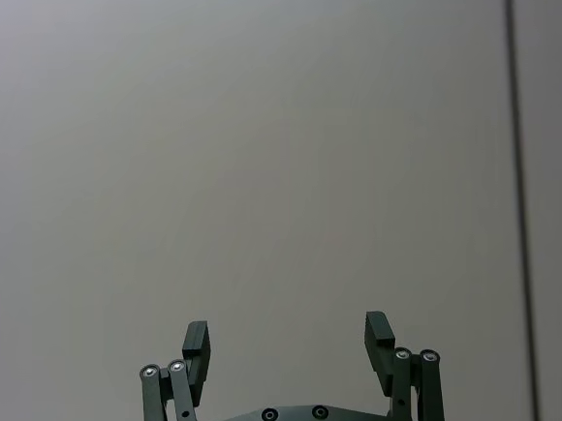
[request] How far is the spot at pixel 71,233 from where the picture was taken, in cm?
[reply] Around 35.2 centimetres.
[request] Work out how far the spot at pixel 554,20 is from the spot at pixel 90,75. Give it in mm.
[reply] My estimate is 374 millimetres.
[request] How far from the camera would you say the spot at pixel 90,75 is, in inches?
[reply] 14.1 inches, roughly.
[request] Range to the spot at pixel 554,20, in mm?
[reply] The camera is 248 millimetres from the spot at pixel 554,20.
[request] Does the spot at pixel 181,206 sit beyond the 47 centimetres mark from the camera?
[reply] No
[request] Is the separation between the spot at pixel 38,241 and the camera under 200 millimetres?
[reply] No
